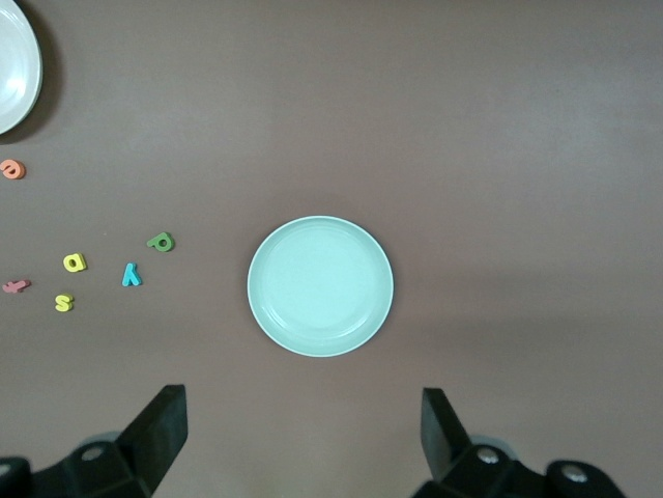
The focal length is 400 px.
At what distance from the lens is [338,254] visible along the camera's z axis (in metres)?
0.559

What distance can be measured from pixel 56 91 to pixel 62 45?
0.195 feet

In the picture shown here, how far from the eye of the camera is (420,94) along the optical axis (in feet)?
1.722

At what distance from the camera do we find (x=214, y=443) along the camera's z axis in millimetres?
619

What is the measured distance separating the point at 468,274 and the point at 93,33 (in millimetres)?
594

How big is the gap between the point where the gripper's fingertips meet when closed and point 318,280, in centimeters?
40.4

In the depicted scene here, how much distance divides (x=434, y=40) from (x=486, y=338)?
0.415 m

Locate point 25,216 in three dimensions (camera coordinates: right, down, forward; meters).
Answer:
(-0.432, -0.048, 0.556)

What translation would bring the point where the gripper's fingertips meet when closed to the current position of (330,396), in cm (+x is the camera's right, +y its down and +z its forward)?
(0.6, 16.0, 43.9)

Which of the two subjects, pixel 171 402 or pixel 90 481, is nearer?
pixel 90 481

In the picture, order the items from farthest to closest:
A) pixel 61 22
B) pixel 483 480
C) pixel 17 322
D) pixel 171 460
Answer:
pixel 17 322, pixel 61 22, pixel 171 460, pixel 483 480

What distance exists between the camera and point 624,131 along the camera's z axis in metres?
0.532

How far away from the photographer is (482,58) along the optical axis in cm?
51.7

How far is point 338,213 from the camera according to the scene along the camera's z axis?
1.816 feet

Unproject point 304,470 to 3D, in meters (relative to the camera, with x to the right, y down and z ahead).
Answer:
(-0.047, 0.345, 0.626)

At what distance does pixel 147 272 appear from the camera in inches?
22.43

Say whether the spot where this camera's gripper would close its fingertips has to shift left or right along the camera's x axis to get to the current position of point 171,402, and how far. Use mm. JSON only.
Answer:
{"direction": "left", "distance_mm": 44}

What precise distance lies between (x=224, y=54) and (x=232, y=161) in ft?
0.446

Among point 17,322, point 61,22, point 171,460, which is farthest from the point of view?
point 17,322

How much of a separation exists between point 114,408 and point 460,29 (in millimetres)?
732

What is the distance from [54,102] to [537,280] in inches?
27.77

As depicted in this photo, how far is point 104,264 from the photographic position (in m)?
0.568

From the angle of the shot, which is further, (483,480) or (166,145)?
(166,145)

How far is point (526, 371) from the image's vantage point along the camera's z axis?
592mm

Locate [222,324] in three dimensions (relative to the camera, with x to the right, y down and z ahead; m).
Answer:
(-0.163, 0.107, 0.584)

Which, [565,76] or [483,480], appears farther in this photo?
[565,76]

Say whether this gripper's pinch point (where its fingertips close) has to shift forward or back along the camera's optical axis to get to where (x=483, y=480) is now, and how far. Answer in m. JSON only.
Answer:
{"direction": "back", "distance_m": 0.068}
